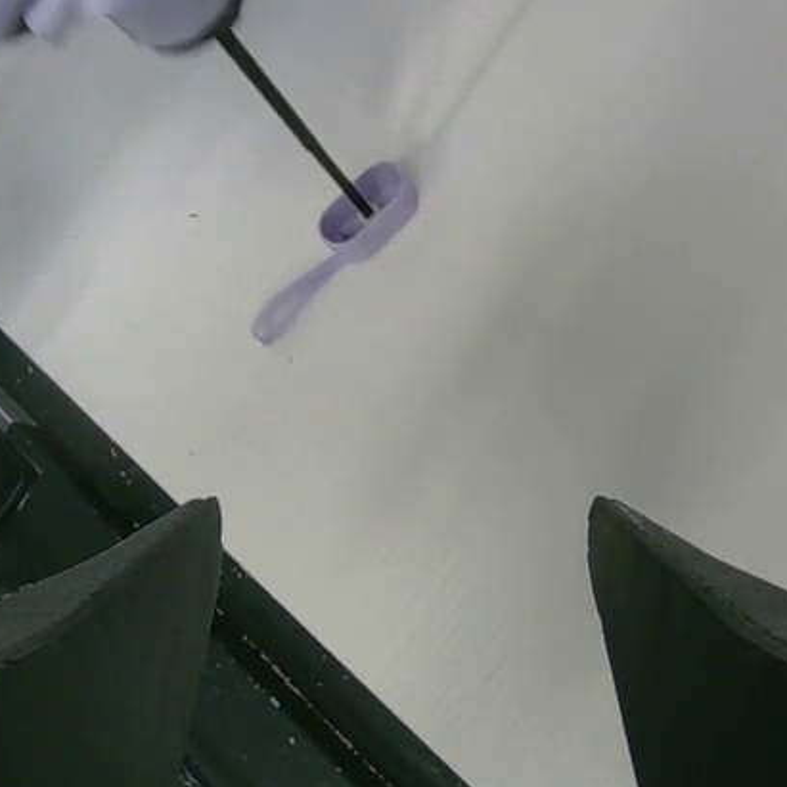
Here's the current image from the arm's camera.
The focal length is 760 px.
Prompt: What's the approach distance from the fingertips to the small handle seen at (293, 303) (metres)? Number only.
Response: 0.245

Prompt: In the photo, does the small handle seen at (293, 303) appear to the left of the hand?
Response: yes

